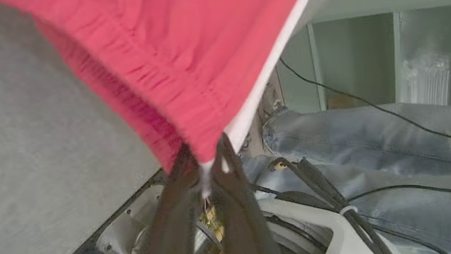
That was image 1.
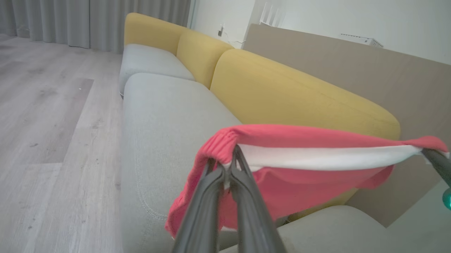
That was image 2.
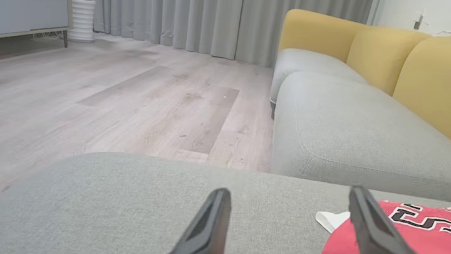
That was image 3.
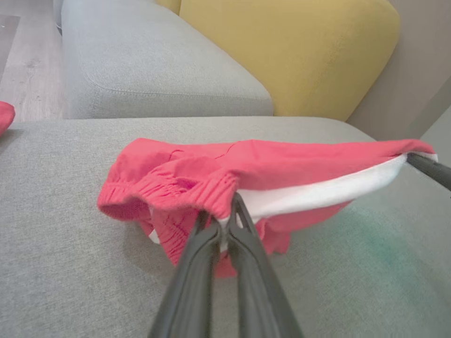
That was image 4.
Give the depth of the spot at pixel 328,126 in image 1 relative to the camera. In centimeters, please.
85.6cm

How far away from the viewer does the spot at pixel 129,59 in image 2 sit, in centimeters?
139.8cm

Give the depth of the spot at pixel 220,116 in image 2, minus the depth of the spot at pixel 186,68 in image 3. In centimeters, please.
-200.3cm

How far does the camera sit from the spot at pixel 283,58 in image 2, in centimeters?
118.3cm

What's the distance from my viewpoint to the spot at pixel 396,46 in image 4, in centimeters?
74.2cm

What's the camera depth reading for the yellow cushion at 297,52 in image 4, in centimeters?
72.3cm

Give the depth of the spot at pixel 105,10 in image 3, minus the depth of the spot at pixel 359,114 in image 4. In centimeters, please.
299.7cm

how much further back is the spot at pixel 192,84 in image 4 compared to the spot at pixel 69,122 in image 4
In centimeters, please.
27.8cm

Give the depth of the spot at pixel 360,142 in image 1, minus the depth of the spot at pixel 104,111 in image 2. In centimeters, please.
-47.3cm

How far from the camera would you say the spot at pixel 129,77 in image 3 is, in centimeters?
230.9cm

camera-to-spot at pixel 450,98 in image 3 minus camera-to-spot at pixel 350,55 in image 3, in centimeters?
-159.1cm

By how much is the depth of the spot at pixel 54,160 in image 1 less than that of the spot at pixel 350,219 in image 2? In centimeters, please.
35.8cm

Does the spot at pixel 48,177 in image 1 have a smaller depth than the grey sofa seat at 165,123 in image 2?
yes

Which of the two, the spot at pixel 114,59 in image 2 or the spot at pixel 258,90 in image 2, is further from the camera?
the spot at pixel 114,59 in image 2

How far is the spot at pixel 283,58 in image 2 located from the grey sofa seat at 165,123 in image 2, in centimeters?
94.8cm

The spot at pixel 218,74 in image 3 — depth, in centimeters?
288.3cm

